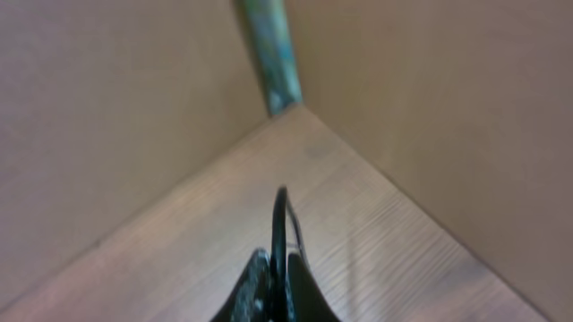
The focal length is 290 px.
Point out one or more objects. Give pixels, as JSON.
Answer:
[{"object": "black cable", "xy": [279, 215]}]

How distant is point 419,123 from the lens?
30.7 cm

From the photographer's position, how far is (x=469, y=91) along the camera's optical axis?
22.9 cm

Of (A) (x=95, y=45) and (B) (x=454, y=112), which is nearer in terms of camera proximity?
(B) (x=454, y=112)

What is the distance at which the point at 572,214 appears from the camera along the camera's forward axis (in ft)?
0.730

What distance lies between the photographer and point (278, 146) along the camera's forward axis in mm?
523

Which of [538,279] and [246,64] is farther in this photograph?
[246,64]

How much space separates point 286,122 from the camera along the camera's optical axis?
1.795ft

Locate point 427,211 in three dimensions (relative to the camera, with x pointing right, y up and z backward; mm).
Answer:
(207, -75, -417)

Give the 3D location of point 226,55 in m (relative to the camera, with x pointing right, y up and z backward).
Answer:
(-0.079, 0.146, -0.404)

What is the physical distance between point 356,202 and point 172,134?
11.81 inches

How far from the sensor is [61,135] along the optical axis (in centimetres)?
34.0

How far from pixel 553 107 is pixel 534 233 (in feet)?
0.474

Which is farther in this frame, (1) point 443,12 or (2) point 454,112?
(2) point 454,112

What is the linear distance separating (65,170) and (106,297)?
0.210 m

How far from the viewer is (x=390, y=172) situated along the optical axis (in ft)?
1.431

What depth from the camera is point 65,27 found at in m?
0.273

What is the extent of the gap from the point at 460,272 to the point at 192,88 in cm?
43.7
